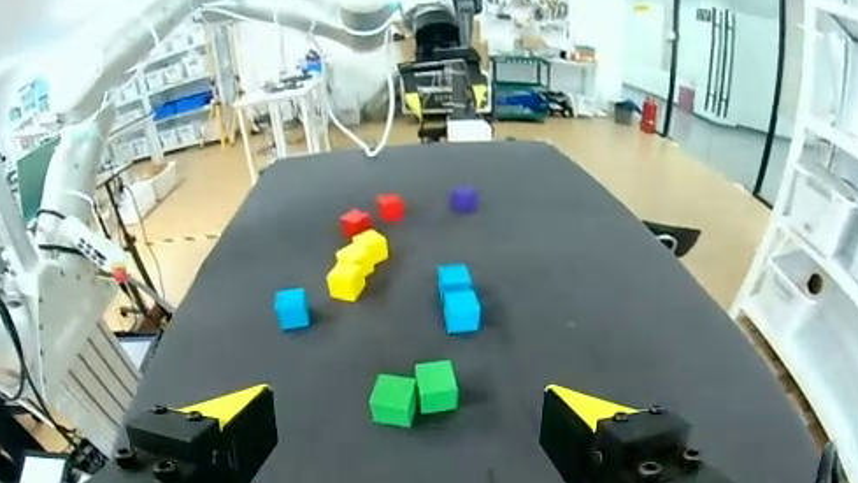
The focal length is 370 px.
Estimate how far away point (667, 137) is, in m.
3.653
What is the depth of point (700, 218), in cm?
203.8
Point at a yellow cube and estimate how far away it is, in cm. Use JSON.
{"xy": [346, 281], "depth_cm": 39.3}
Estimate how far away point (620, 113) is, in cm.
408.3
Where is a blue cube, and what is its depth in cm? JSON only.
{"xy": [458, 304], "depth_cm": 35.2}
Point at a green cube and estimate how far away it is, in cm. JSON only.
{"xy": [436, 378], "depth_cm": 28.0}
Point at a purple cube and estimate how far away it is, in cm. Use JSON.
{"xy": [464, 199], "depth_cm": 55.4}
